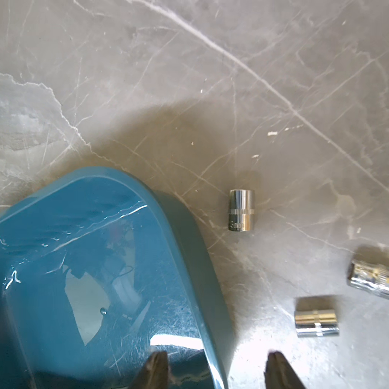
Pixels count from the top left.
Prompt: So how far away from us is the box near (64, 307) in this picture in centimetres?
Response: 23.2

Prompt: Relative to my fingertips, how far to the side is the box near (64, 307) in centimetres?
Response: left by 13.5

